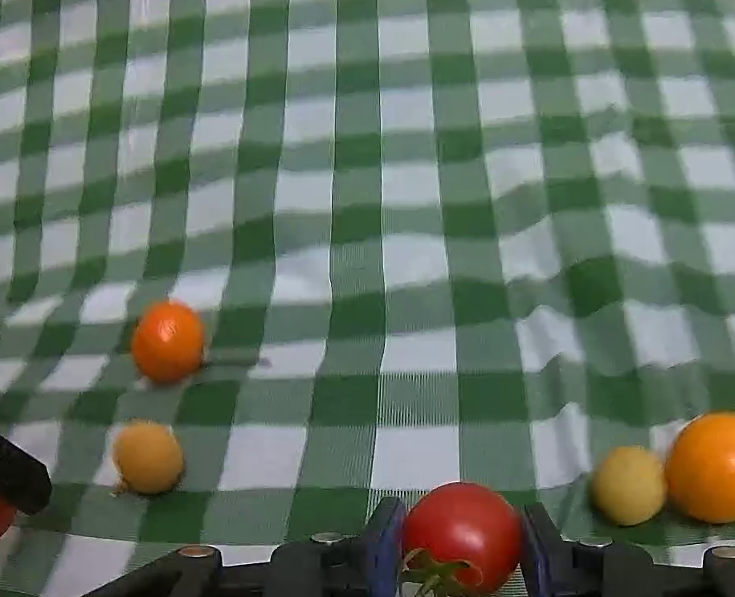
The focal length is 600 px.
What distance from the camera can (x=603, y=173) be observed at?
298 millimetres

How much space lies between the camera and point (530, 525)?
11.3 centimetres

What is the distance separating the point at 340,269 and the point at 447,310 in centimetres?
6.3

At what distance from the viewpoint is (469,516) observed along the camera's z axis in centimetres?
11.8

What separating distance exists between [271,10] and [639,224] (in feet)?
0.924

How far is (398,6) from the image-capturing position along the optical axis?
14.64 inches

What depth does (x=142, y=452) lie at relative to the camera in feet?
0.700

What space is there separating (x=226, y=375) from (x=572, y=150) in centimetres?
21.8

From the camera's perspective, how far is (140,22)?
386mm

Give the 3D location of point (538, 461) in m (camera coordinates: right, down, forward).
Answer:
(0.062, 0.060, 0.209)

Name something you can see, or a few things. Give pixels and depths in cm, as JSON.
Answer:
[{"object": "yellow fruit", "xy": [627, 484], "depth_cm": 17.8}, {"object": "cloth", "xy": [471, 157], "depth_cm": 33.7}, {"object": "orange", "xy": [720, 467], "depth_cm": 16.0}]

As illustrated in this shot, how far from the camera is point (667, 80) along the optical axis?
0.324 m

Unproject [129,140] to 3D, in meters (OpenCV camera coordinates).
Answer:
(-0.164, -0.110, 0.379)

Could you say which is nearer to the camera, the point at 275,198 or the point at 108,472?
the point at 108,472

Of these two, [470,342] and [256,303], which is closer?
[470,342]

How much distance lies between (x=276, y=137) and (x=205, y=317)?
0.123 meters

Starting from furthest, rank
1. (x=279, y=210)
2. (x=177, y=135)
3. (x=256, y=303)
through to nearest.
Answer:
(x=177, y=135), (x=279, y=210), (x=256, y=303)

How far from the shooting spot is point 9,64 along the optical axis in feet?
1.273
